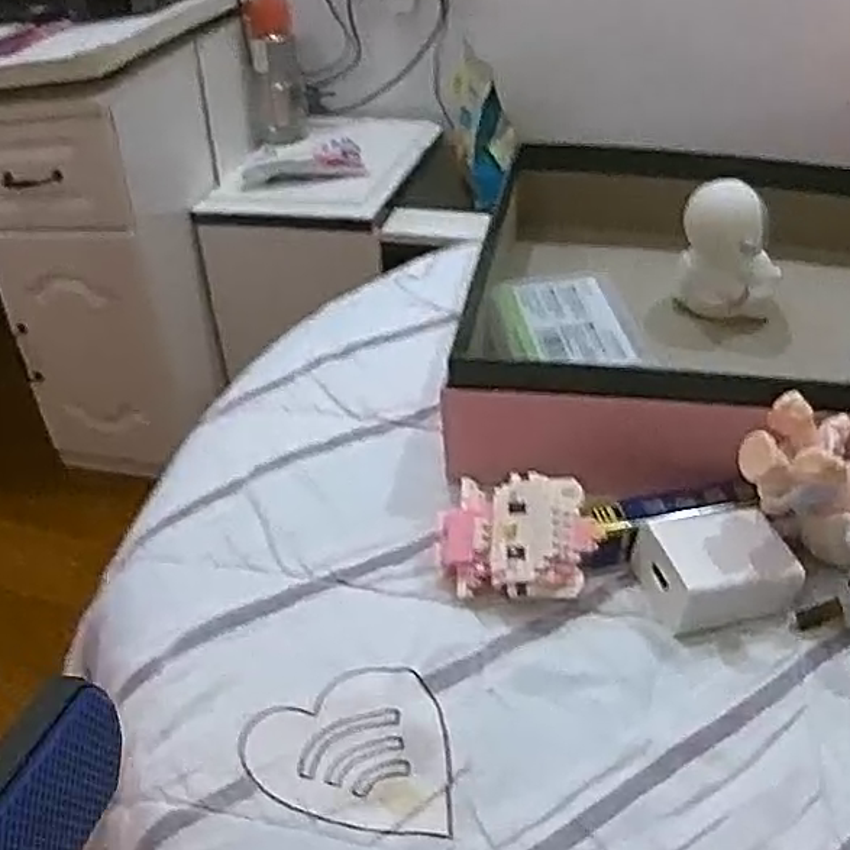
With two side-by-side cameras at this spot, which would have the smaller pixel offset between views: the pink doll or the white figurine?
The white figurine.
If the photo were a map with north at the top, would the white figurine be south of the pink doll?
No.
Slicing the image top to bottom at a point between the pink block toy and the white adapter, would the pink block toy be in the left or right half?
Left.
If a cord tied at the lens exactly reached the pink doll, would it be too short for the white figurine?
Yes.
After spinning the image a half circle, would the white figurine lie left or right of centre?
Left.
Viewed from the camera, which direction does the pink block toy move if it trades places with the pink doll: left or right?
Right.
